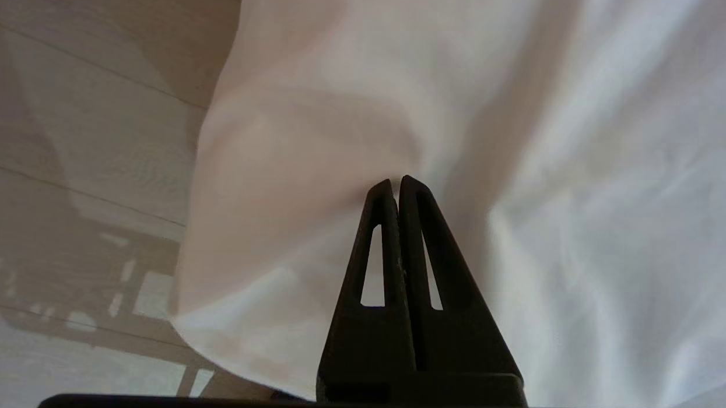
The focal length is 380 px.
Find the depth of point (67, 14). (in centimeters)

56.6

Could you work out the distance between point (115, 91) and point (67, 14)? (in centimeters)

12.1

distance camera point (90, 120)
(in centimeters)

58.3

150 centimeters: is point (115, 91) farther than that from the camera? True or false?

False

